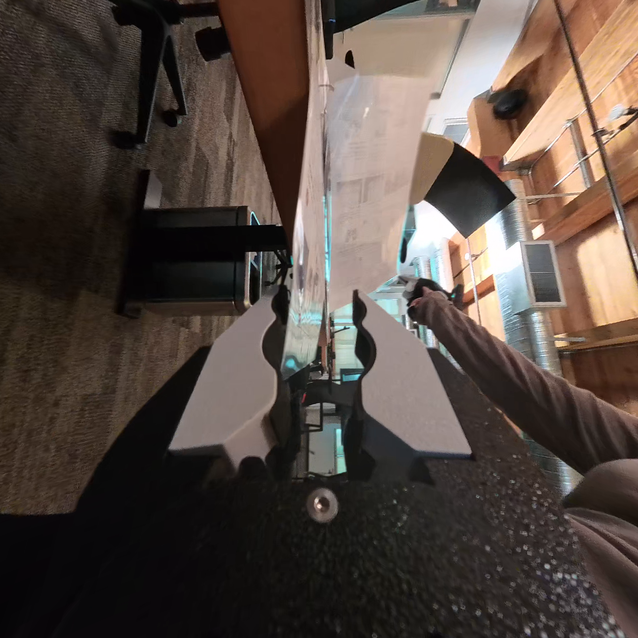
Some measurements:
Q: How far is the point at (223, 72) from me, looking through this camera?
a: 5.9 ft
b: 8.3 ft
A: a
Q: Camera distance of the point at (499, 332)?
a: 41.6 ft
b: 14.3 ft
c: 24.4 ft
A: b
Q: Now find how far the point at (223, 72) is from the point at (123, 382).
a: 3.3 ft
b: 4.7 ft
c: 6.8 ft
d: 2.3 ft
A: c
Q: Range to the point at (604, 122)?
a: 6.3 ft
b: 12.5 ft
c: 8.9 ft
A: c
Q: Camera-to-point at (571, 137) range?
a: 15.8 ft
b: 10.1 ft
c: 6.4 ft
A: b
